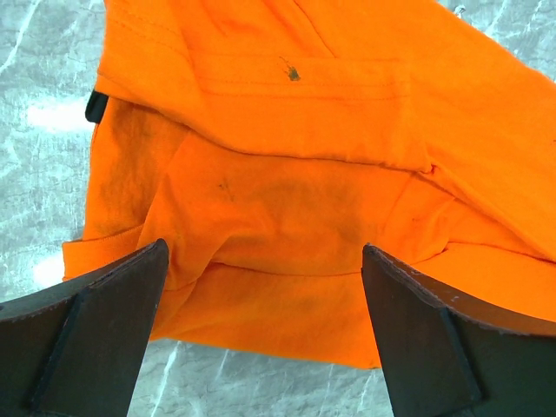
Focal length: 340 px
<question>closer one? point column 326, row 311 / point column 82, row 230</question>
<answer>Point column 82, row 230.</answer>
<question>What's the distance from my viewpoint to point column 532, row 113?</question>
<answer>0.22 m.</answer>
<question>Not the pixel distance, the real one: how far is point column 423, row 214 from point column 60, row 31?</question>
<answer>0.22 m.</answer>
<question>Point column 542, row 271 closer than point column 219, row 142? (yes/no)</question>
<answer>No.</answer>
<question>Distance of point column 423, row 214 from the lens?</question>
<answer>0.21 m.</answer>
